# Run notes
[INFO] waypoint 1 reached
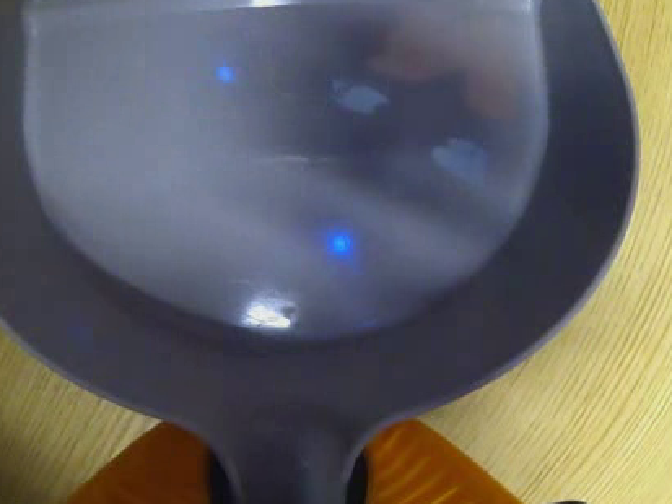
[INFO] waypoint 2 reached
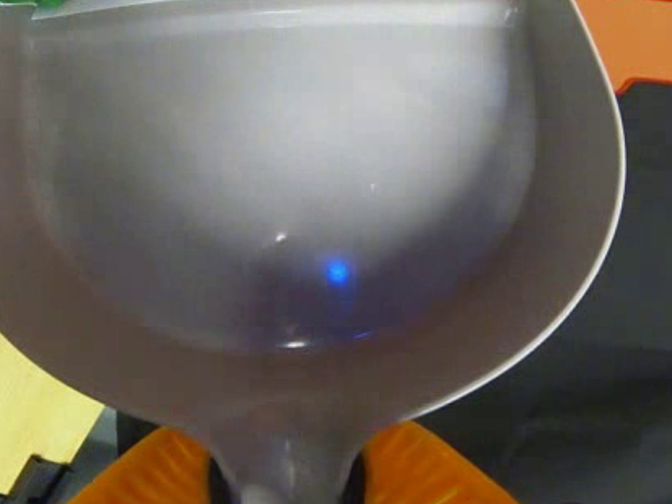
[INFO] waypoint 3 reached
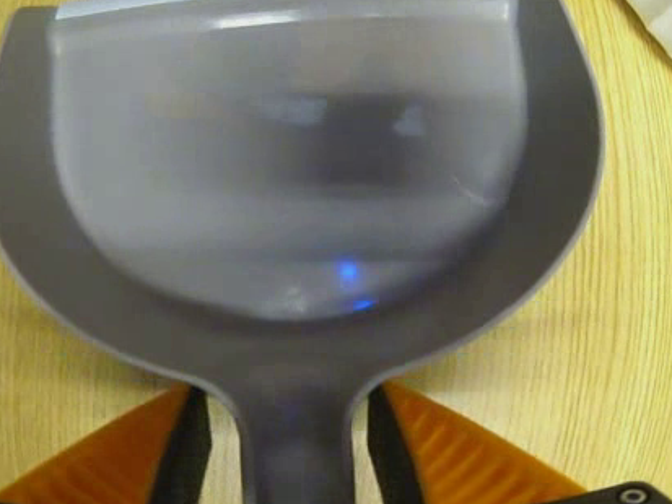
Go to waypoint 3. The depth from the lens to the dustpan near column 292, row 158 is 167 millimeters.
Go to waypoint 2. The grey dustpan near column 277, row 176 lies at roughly 172 millimeters from the camera.
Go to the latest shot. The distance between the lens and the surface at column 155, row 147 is 162 millimeters.
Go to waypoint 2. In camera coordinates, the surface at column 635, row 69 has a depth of 396 millimeters.
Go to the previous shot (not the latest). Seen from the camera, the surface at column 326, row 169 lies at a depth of 173 millimeters.
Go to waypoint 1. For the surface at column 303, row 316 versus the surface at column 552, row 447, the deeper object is the surface at column 552, row 447.
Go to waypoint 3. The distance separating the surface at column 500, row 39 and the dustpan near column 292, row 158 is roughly 88 millimeters.
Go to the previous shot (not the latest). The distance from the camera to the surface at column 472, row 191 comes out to 175 millimeters.
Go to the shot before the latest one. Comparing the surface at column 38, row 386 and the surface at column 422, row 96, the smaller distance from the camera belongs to the surface at column 422, row 96.
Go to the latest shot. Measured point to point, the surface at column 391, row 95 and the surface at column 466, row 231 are 57 millimeters apart.
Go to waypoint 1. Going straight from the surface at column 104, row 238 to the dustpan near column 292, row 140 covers 76 millimeters.
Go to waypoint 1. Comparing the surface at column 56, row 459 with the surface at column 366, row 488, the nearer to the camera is the surface at column 366, row 488.
